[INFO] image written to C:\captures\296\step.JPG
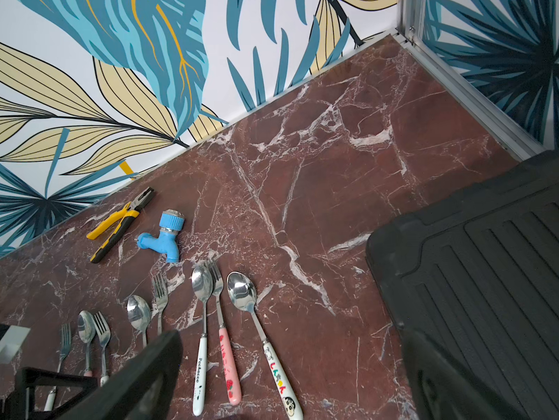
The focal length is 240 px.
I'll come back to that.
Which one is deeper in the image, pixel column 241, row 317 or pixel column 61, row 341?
pixel column 61, row 341
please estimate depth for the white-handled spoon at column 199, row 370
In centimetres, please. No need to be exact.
about 32 centimeters
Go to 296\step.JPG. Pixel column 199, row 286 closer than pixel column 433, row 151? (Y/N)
N
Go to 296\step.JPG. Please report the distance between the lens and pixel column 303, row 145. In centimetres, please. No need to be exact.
about 41 centimeters
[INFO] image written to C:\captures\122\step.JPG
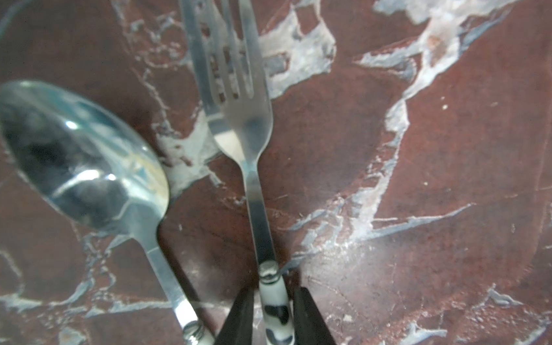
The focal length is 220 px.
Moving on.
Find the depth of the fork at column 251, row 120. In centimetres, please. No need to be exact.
about 8 centimeters
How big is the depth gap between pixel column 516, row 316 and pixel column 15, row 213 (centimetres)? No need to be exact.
about 4 centimeters
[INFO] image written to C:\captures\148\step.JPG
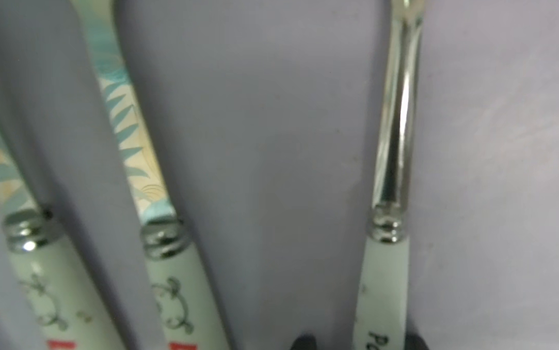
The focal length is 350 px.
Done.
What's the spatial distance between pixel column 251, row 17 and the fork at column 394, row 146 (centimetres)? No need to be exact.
about 3 centimeters
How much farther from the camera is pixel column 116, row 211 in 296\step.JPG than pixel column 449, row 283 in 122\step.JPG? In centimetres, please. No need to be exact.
41 centimeters
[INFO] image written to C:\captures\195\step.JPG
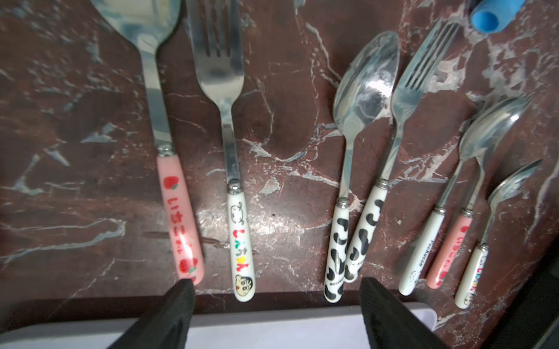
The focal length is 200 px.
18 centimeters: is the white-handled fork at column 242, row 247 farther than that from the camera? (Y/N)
N
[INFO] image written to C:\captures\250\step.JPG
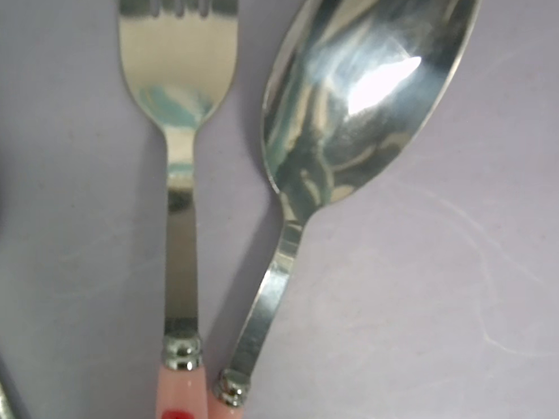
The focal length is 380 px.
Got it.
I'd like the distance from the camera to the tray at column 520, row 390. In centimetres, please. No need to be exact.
about 12 centimeters
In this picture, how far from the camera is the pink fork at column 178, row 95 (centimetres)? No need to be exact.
about 8 centimeters
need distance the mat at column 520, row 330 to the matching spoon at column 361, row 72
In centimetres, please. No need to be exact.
about 8 centimeters
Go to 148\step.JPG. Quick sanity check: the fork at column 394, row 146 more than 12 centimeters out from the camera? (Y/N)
N
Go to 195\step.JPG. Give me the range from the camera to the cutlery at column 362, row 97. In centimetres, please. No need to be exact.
about 11 centimeters
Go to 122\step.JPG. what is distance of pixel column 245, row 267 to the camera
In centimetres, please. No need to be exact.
about 9 centimeters
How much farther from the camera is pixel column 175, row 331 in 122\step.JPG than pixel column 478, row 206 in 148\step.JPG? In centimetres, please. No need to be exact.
3 centimeters
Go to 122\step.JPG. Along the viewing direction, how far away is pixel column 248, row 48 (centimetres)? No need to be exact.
about 7 centimeters
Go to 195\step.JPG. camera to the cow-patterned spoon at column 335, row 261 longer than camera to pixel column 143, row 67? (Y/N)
Y
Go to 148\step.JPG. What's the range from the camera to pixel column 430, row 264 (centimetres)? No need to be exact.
about 8 centimeters
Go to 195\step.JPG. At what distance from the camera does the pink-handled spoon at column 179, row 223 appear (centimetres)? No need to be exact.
about 11 centimeters
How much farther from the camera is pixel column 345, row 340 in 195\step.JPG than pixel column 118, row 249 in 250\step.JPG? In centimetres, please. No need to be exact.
13 centimeters
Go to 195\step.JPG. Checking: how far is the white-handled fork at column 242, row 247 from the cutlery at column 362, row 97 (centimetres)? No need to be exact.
about 11 centimeters
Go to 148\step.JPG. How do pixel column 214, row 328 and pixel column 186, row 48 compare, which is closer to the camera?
pixel column 186, row 48
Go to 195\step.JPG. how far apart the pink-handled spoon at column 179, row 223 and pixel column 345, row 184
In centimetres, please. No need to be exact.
about 11 centimeters
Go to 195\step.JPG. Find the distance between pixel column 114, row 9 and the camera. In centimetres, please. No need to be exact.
about 8 centimeters
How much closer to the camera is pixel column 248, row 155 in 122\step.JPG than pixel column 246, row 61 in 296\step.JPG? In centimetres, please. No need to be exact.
38 centimeters
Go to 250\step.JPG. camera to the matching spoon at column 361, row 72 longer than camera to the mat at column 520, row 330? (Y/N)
N
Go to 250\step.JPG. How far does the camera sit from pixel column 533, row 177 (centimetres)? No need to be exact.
about 11 centimeters
